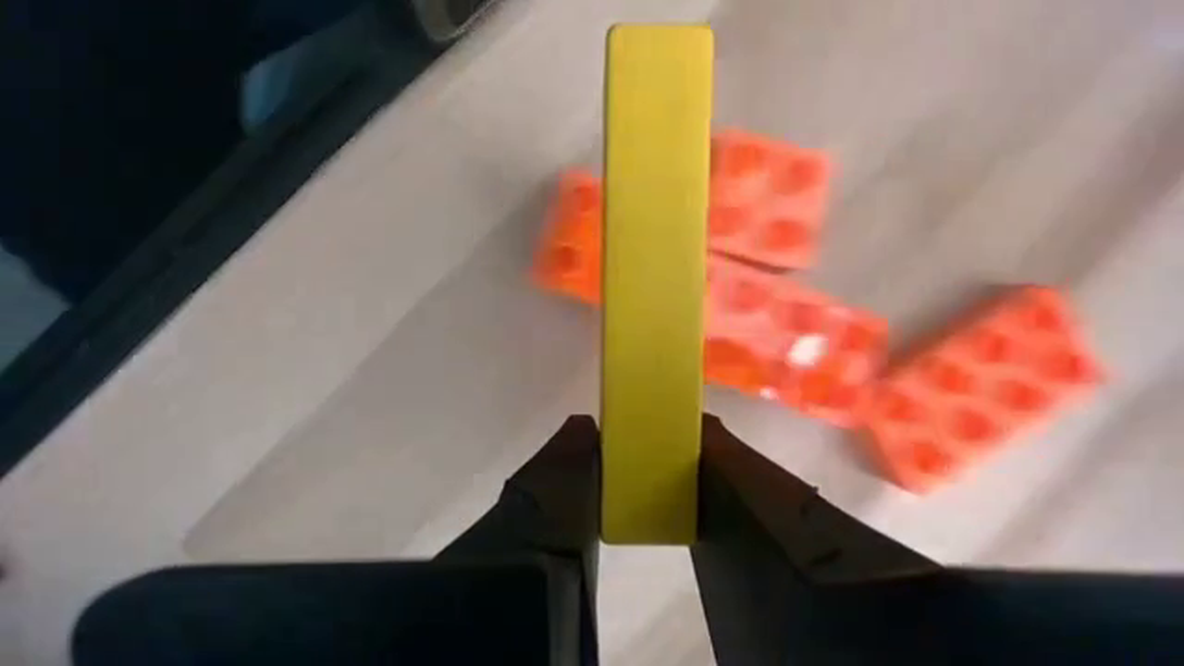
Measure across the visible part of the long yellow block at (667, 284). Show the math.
Real size ≈ 1.5 cm
Endpoints: (602, 283), (705, 286)
Size in the image = √((705 − 602)² + (286 − 283)²) = 103 px
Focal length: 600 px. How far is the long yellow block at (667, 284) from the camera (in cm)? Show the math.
Distance from the camera = focal length × real size / size in the image = 600 × 1.5 / 103 = 8.7 cm
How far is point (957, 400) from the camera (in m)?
0.159
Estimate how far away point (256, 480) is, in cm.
16.5
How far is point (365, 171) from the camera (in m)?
0.163
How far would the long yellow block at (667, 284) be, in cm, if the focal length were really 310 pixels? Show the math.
Distance from the camera = focal length × real size / size in the image = 310 × 1.5 / 103 = 4.5 cm
